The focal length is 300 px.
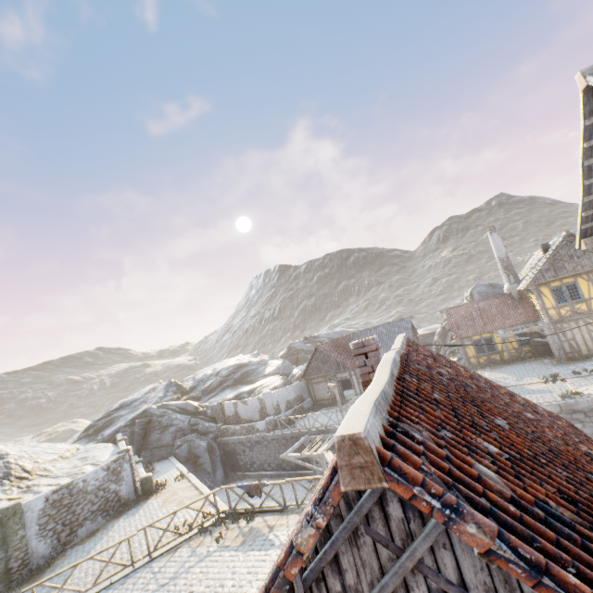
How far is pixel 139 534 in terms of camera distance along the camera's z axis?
14.3m

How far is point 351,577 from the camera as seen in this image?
244 cm

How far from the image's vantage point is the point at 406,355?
5602 millimetres

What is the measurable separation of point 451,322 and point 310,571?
30.4 m

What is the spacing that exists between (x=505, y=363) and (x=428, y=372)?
1051 inches

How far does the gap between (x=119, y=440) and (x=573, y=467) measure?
2850 cm

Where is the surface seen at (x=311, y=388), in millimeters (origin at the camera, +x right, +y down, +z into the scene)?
(1537, 9270, 29812)

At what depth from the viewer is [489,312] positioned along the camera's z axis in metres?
27.5

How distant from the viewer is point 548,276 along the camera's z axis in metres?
21.9

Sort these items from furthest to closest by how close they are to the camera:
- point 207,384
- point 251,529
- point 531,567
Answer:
point 207,384, point 251,529, point 531,567

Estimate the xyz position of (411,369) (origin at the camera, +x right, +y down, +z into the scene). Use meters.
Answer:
(1.76, 1.11, 4.52)

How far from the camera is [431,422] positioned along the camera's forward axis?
272 cm

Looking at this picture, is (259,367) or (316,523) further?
(259,367)

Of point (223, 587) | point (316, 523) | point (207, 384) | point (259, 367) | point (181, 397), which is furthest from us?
point (259, 367)

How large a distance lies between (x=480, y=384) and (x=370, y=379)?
2612mm

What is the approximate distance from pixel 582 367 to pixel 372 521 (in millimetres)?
25217

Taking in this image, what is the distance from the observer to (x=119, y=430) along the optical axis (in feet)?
98.2

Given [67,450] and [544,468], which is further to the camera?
[67,450]

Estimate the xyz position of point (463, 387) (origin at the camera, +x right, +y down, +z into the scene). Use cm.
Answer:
(286, 156, 507)

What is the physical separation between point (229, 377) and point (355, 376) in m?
20.0

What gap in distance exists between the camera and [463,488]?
1811 millimetres

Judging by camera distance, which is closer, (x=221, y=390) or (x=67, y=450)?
(x=67, y=450)

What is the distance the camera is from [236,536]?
11.9m
